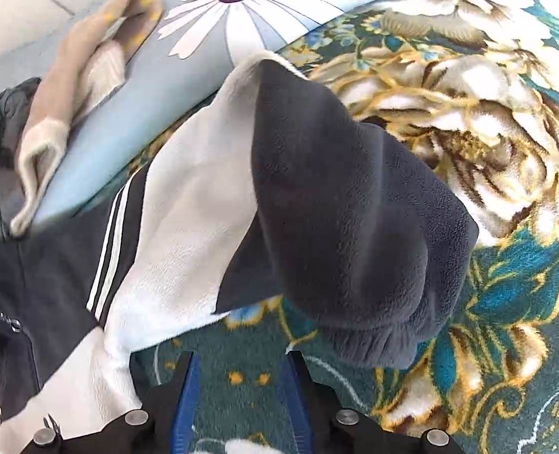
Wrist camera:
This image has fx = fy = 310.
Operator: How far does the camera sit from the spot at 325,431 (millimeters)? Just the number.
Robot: 68
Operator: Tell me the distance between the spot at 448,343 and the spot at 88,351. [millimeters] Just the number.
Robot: 267
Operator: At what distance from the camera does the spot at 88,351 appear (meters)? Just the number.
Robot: 0.209
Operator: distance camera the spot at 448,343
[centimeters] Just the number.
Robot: 13.7
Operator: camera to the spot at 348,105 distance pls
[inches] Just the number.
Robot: 8.4
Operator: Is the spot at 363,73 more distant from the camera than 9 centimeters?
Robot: yep
